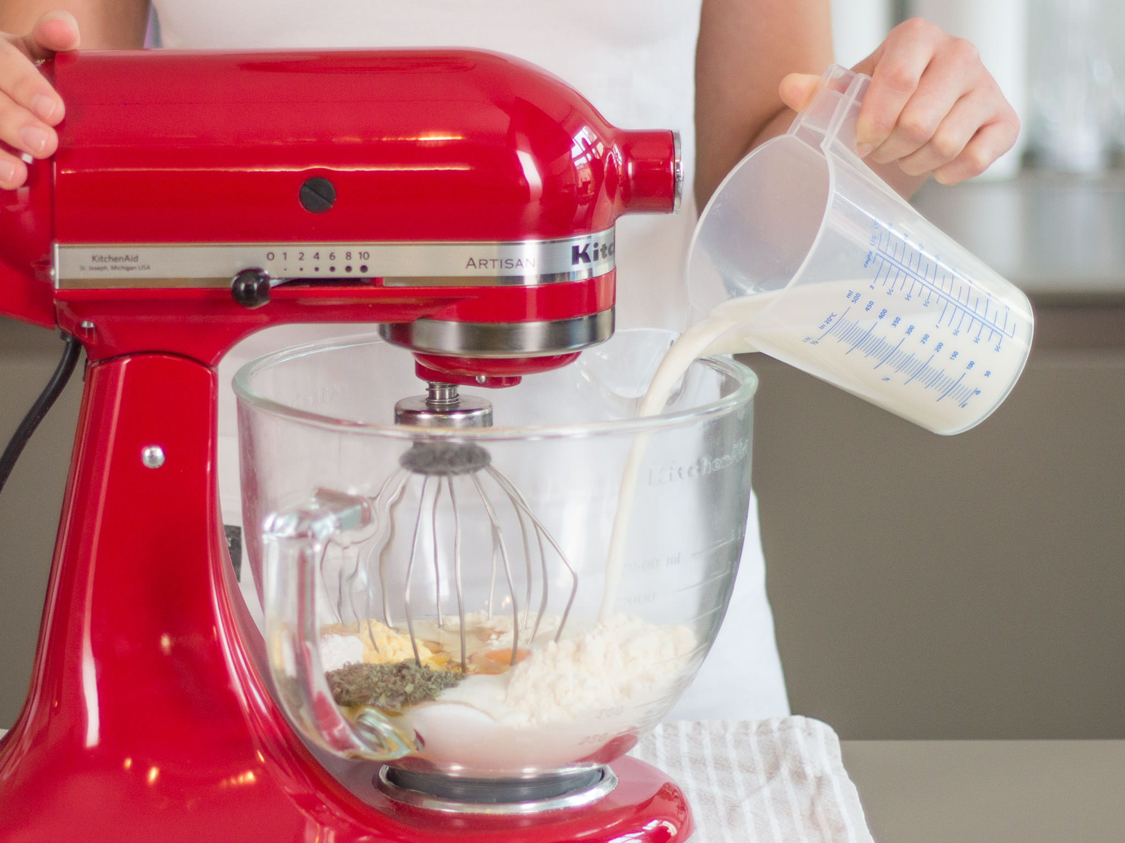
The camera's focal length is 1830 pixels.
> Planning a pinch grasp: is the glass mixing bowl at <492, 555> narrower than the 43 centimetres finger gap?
yes
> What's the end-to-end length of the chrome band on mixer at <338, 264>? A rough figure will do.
around 23 centimetres
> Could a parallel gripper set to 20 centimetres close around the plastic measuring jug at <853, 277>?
yes
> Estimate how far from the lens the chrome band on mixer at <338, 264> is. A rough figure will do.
around 75 centimetres
